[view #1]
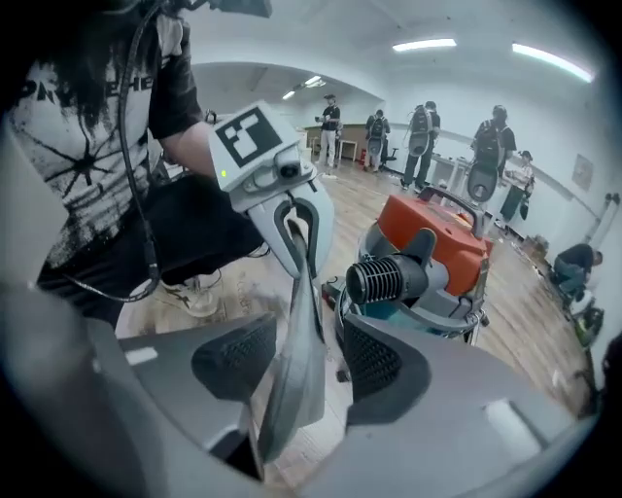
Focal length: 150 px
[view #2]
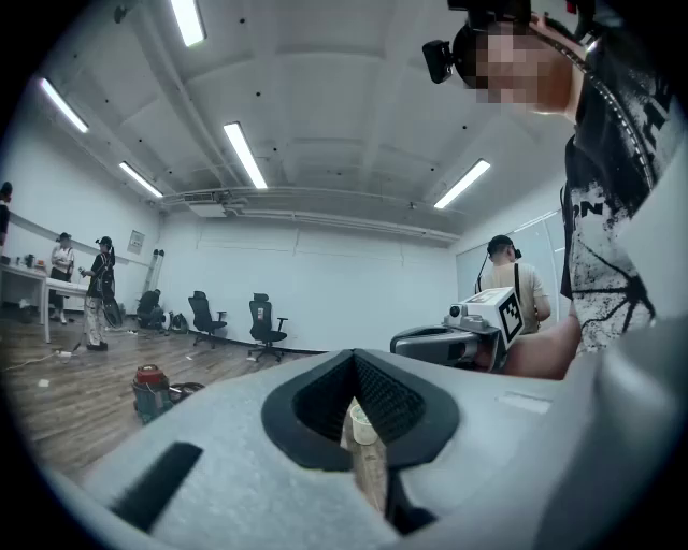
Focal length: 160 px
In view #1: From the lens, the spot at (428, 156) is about 2.06 meters away.
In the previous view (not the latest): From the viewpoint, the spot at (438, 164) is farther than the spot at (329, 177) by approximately 0.47 meters.
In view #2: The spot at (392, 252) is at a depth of 3.54 meters.
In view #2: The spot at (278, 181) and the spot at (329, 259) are 2.05 meters apart.
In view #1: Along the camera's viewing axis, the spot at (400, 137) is 3.13 meters out.
